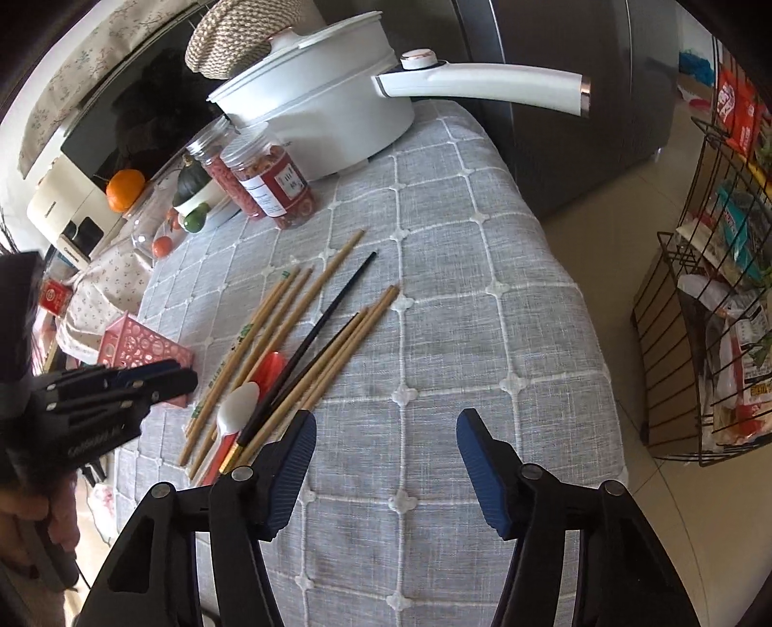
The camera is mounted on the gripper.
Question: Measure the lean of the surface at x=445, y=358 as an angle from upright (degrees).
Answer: 90

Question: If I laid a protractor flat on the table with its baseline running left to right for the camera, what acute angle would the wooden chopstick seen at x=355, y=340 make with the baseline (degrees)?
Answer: 52

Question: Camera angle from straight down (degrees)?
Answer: 34

